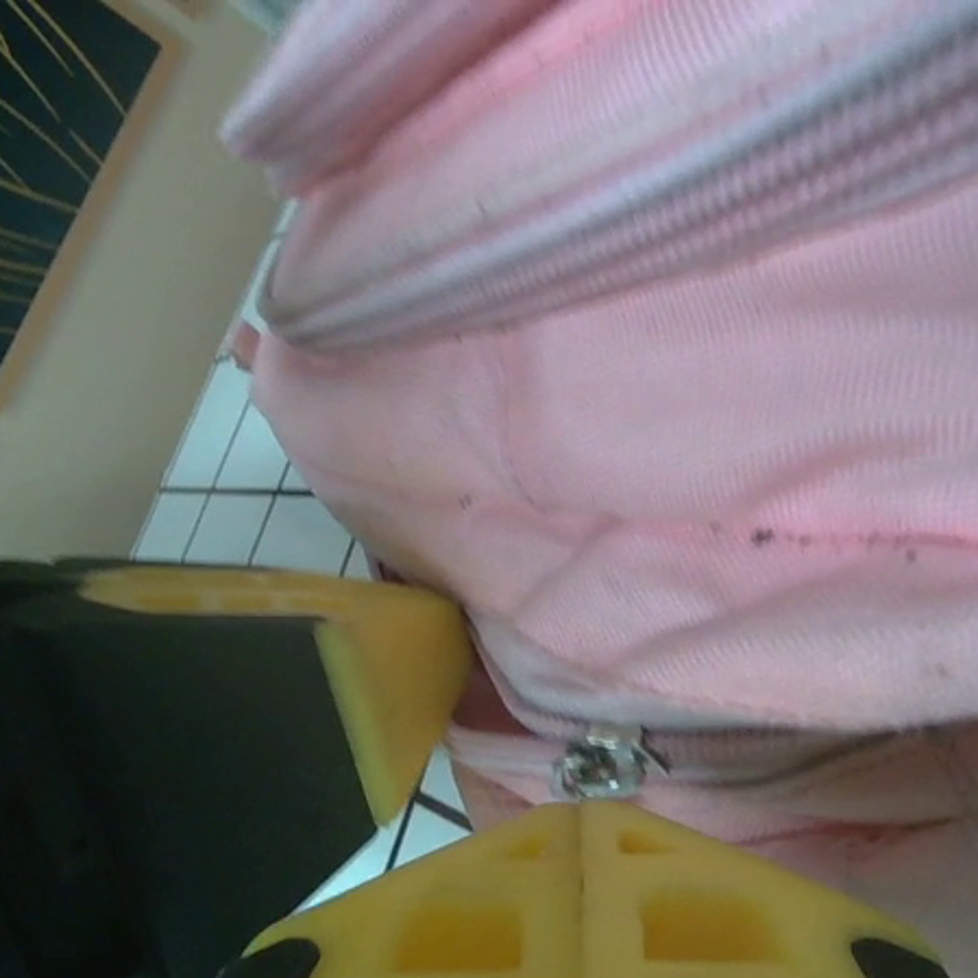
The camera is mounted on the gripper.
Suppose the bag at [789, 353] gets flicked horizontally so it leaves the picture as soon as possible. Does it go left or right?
Right
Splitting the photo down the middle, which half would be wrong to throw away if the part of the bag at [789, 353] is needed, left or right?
Right
